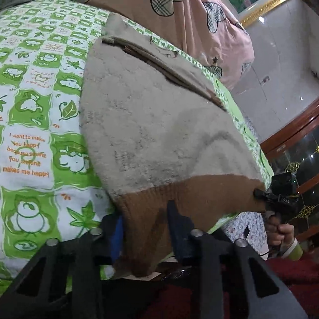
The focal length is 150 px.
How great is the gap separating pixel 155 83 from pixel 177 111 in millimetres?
78

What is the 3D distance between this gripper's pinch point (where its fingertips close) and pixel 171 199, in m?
0.02

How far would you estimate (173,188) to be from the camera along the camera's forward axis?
143 millimetres

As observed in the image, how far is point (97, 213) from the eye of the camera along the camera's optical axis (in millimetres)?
97

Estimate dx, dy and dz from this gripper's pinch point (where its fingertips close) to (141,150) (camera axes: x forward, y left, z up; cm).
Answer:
(1.2, 0.7, 4.8)

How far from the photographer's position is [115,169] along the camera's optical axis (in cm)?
11.9

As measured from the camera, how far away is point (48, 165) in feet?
0.28

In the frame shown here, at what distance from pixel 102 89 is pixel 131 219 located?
0.15 m

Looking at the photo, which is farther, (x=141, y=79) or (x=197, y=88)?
(x=197, y=88)

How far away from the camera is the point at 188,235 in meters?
0.08

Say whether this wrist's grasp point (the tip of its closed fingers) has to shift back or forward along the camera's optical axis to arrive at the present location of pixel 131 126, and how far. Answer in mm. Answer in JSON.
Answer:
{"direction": "forward", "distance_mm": 24}

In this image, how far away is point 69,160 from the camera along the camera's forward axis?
99 millimetres

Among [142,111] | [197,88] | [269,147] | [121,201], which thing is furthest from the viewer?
[269,147]

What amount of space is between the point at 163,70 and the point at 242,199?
331mm

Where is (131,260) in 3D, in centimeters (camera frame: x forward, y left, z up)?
(9.6, 2.0, -7.7)

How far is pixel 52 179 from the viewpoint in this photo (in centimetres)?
8.3

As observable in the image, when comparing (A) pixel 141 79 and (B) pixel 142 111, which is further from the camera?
(A) pixel 141 79

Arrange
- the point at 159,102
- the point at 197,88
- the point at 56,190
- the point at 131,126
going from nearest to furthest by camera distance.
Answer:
the point at 56,190
the point at 131,126
the point at 159,102
the point at 197,88

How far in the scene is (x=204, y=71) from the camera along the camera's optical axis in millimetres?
704

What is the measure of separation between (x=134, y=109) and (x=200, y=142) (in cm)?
11.2

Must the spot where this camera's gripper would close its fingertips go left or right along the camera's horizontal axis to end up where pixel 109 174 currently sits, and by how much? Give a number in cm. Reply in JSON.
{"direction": "left", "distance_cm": 2.9}

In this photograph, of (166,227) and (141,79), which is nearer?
(166,227)

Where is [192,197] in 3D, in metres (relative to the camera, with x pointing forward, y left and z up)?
(0.155, -0.036, -0.040)

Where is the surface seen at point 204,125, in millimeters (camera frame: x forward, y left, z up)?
(265, -82, 61)

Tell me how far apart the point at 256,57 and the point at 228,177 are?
153.3cm

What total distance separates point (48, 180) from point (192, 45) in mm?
808

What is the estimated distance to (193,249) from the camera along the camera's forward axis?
0.07 m
